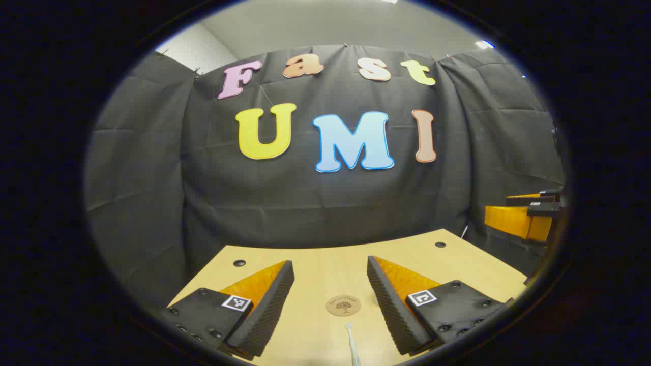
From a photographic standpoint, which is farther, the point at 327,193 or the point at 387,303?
the point at 327,193

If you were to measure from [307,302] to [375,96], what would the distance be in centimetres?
97.4

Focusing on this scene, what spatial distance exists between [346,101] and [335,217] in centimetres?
59.8

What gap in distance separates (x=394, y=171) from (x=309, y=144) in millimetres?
406

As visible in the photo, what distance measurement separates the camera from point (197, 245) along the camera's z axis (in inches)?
26.67

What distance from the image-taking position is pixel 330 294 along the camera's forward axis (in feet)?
1.313

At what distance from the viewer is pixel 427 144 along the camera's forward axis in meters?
0.667

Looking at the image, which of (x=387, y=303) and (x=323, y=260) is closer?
(x=387, y=303)

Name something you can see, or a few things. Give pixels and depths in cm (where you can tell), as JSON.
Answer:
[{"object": "round brown coaster", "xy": [343, 305], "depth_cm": 34.3}, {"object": "wooden desktop", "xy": [325, 256], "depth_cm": 62.4}, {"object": "pale toothbrush", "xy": [353, 345]}]

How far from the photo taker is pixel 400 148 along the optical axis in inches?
26.50

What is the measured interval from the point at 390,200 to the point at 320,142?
0.431m

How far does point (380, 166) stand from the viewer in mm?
674

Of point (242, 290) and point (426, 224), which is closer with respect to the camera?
point (242, 290)

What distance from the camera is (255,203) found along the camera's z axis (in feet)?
2.254

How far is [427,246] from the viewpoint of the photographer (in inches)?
22.04

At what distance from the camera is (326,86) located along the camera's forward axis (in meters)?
0.643

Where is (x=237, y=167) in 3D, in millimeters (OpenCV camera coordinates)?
(-407, -96, 673)

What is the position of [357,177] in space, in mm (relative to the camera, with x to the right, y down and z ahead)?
(138, -39, 693)
